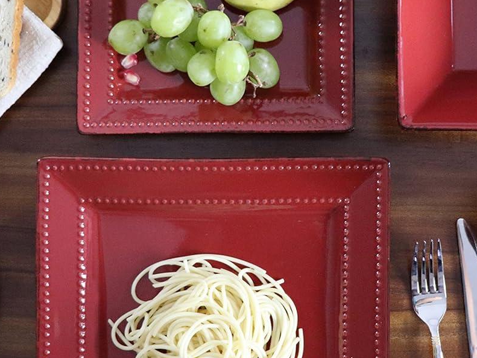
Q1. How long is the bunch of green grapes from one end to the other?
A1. I make the bunch of green grapes about 0.125 meters.

